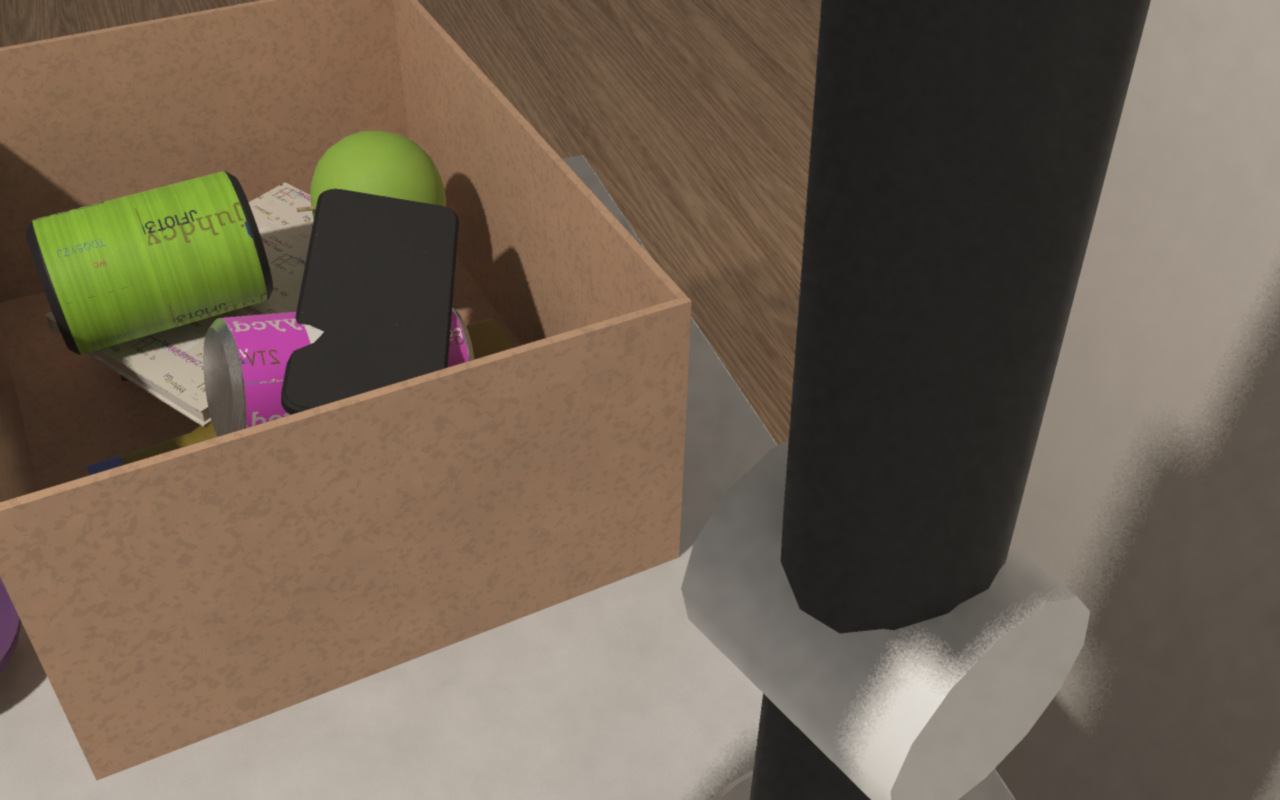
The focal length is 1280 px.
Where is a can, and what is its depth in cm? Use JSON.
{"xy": [150, 261], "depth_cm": 66.1}
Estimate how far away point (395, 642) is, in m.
0.62
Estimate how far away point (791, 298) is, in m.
1.91
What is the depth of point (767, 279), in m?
1.95
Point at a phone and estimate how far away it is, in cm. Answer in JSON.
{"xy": [372, 297], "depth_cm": 64.1}
